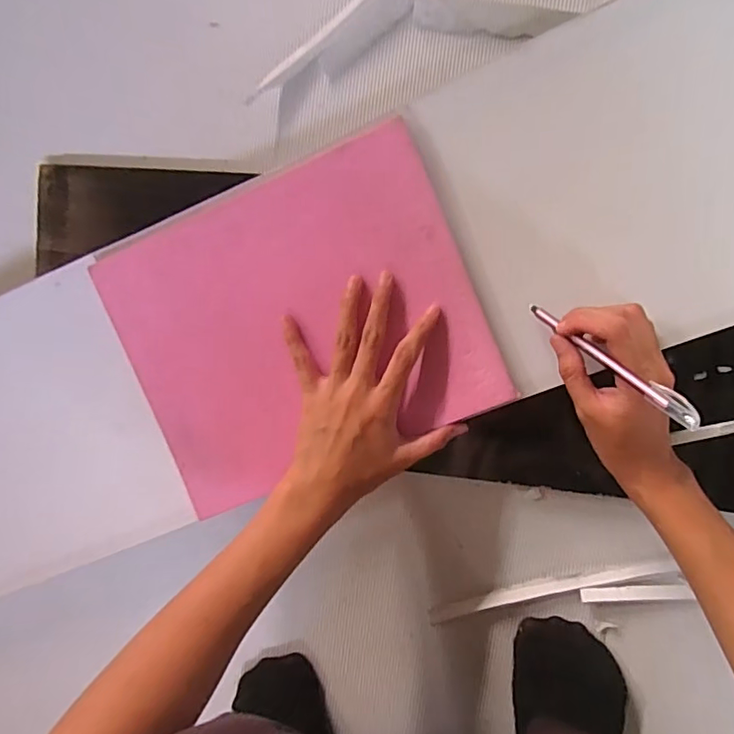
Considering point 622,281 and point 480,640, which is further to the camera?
point 480,640

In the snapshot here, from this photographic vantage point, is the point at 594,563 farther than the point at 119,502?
No

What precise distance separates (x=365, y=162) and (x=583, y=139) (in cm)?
15.2

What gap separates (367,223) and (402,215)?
26 mm

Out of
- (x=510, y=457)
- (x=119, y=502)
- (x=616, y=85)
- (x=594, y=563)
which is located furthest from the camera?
(x=510, y=457)

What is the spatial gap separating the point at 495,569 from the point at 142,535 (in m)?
0.306

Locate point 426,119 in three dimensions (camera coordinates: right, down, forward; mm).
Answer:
(43, -175, 369)

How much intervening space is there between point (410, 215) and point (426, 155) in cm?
4.4

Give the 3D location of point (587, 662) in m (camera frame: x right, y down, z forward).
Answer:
(0.178, 0.237, 0.407)

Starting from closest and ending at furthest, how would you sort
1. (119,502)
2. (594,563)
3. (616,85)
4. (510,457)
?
(616,85) < (594,563) < (119,502) < (510,457)

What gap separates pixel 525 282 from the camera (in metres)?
0.372

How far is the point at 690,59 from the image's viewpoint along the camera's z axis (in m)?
0.319

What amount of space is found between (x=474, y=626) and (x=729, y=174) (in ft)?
1.291

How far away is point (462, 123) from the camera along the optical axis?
36.1 cm

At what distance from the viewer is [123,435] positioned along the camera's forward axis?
1.528 ft

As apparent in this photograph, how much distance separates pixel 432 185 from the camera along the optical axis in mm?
374

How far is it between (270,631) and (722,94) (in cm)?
54.9

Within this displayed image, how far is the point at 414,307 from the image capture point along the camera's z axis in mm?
382

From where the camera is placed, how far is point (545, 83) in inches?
13.44

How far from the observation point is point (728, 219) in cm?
33.5

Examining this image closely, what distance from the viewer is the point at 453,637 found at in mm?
440

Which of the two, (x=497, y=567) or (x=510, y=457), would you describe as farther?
(x=510, y=457)

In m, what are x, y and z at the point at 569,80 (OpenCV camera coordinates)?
(0.136, -0.191, 0.339)
